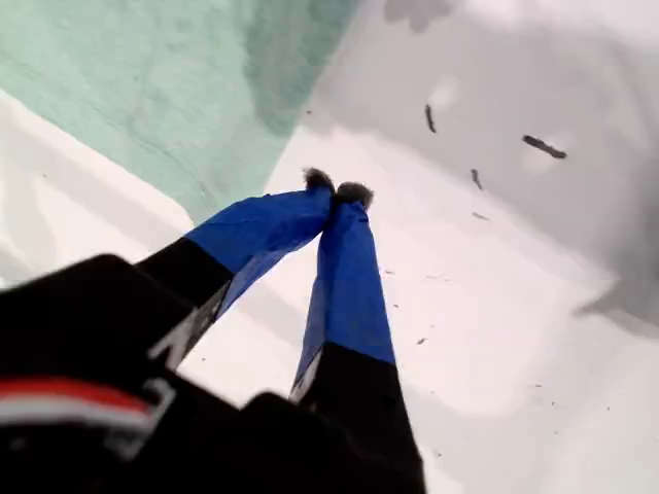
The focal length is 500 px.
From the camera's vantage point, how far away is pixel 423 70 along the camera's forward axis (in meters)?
0.186

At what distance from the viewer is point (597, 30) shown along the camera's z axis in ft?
0.516

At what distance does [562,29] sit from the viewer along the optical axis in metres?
0.162

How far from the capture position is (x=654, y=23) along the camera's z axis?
0.150 metres
